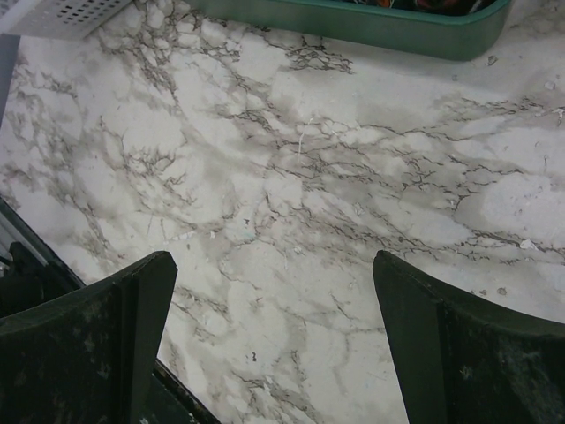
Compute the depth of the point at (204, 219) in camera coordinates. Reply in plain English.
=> I'd estimate 37.5 cm.
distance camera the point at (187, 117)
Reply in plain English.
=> Looks like 38.2 cm.
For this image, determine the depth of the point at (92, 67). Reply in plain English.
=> The camera is 46.0 cm from the point at (92, 67).
